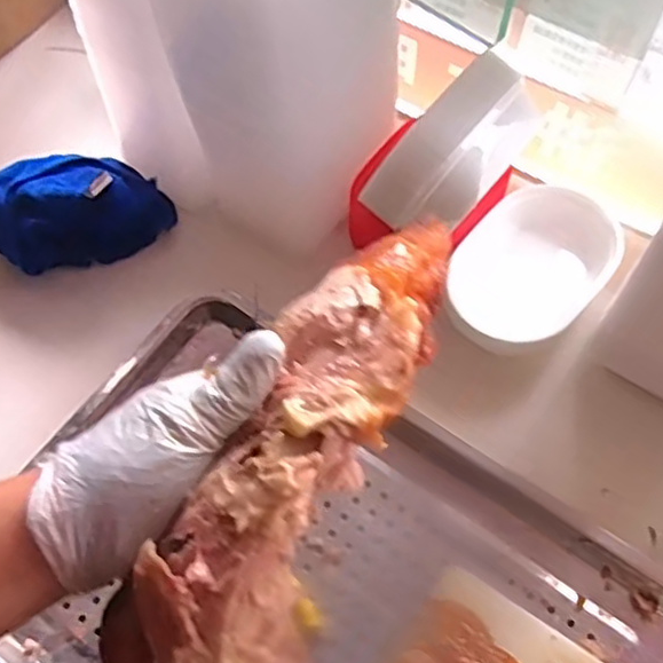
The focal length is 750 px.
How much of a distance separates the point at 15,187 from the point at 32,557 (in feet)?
1.475

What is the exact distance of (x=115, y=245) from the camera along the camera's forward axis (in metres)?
0.733

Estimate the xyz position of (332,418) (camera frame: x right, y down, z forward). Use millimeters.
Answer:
(0, 36, 307)

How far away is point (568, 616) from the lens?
1.761ft

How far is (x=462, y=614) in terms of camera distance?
0.520 meters

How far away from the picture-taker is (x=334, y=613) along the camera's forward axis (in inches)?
21.69

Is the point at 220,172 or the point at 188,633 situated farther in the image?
the point at 220,172

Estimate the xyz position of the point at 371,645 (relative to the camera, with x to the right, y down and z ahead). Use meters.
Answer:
(0.030, 0.233, 0.543)

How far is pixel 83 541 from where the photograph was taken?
31.2cm

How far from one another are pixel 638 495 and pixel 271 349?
0.456 m

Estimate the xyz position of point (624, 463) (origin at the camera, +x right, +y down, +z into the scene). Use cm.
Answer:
(25.3, 11.4, 64.6)

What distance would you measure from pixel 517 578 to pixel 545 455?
0.135m

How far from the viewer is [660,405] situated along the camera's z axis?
0.638m

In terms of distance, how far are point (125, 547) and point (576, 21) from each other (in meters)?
0.545

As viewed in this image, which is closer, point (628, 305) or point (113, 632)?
point (113, 632)

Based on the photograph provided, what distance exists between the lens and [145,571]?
0.298 m

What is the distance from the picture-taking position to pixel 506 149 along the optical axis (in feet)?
2.053

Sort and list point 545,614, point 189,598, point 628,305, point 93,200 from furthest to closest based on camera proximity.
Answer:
point 93,200 > point 628,305 > point 545,614 > point 189,598

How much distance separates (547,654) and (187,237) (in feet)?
1.622

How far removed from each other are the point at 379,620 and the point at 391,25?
46.8 centimetres

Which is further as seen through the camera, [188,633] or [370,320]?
[370,320]

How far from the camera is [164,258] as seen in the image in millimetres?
743

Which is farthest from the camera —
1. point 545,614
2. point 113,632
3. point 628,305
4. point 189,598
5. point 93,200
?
point 93,200
